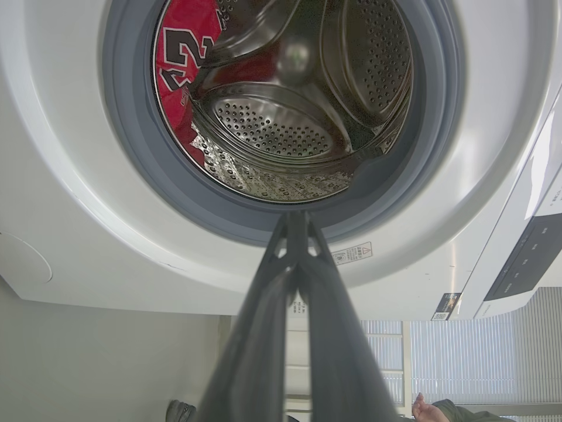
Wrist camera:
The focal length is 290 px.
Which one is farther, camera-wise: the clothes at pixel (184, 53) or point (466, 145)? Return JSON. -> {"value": "clothes at pixel (184, 53)"}
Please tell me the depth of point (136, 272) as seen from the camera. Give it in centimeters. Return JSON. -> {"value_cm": 41.0}
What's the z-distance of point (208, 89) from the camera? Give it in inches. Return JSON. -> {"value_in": 25.8}
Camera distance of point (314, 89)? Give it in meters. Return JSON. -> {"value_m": 0.624}
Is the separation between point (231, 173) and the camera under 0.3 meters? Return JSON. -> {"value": false}
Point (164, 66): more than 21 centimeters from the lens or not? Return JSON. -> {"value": true}
